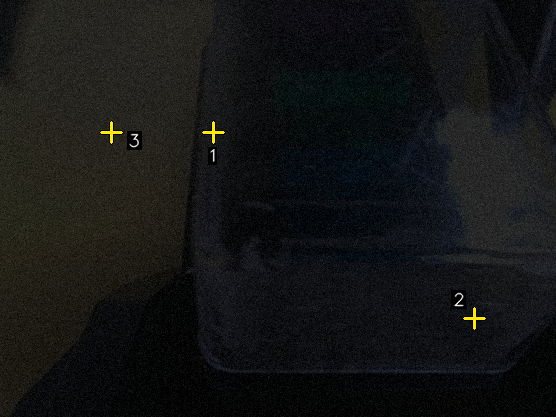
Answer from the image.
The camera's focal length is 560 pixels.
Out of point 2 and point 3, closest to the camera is point 2.
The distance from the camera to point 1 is 70 mm.
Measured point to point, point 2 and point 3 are 98 mm apart.
